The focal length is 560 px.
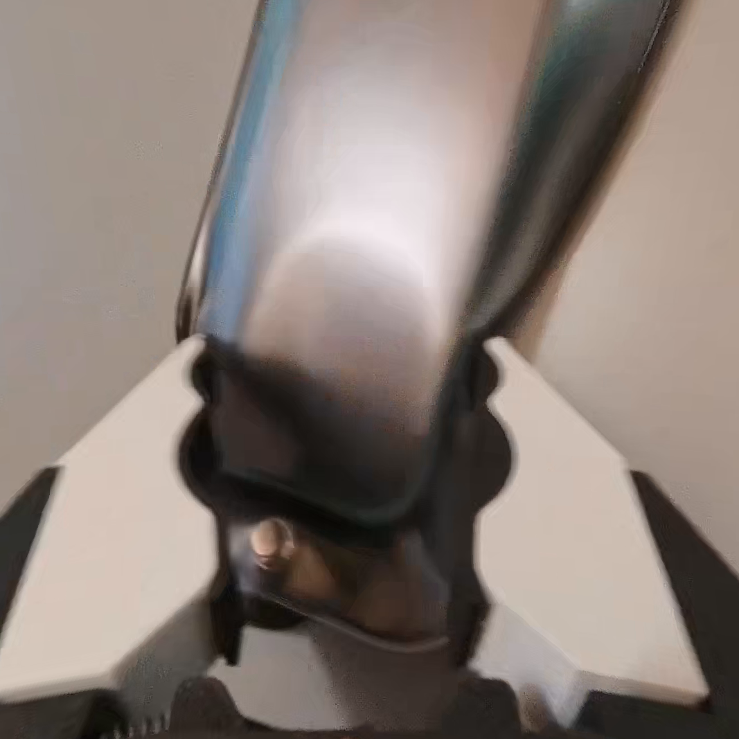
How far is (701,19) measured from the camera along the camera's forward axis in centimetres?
14.6

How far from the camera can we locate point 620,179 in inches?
5.84

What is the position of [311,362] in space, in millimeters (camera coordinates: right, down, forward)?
(-16, -2, 147)

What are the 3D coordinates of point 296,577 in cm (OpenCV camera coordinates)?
(-1.9, 5.2, 13.8)

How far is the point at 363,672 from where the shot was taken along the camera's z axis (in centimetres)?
15.5

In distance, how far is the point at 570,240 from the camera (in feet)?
0.49

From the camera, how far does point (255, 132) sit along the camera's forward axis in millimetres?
161

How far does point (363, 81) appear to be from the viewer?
15.4 cm

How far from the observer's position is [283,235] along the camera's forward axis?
155mm

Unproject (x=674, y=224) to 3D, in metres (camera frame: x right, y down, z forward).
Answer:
(0.074, -0.036, 0.142)

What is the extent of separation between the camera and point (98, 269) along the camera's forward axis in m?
0.21

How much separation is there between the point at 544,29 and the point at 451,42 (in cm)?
2.3

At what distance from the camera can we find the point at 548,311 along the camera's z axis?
0.15m
